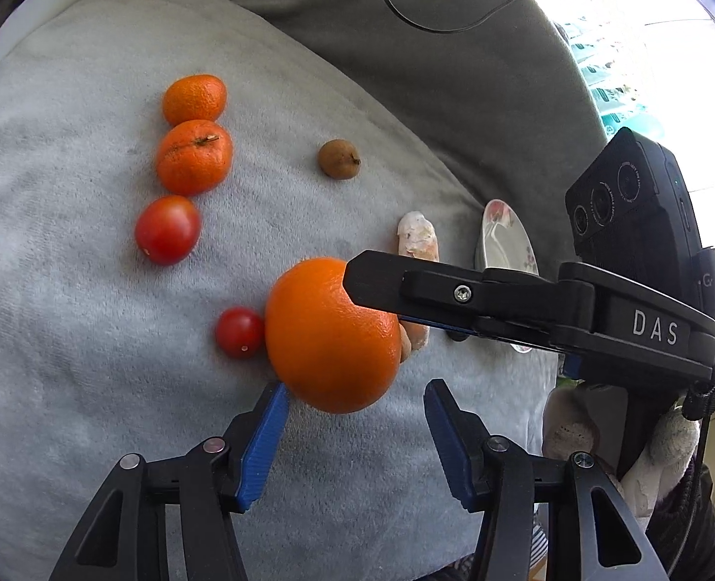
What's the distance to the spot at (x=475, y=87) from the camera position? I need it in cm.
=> 24.1
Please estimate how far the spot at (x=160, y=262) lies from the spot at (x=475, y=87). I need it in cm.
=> 31.1
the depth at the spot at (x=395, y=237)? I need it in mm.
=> 234
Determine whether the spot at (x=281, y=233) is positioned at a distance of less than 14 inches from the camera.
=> Yes.
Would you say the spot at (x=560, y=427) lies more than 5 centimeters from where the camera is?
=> Yes.
